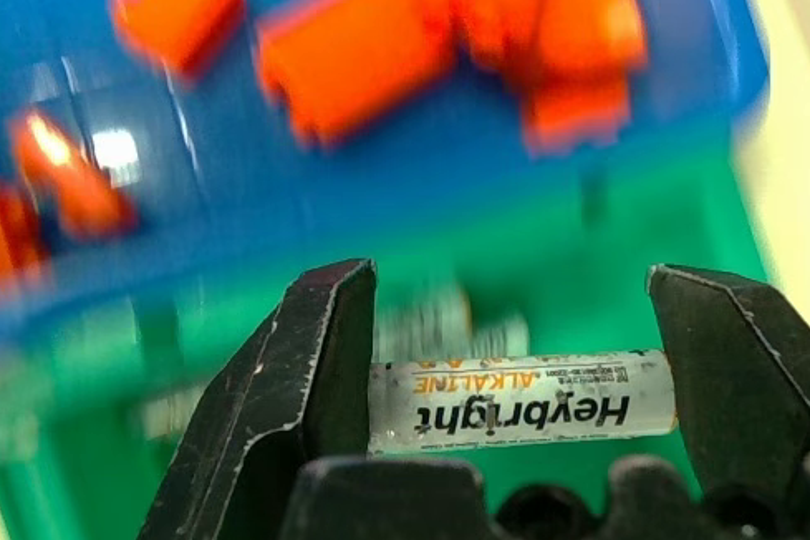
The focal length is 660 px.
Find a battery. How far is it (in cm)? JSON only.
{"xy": [520, 400], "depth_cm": 9.9}
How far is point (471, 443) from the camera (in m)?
0.102
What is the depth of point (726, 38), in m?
0.152
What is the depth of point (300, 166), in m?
0.182
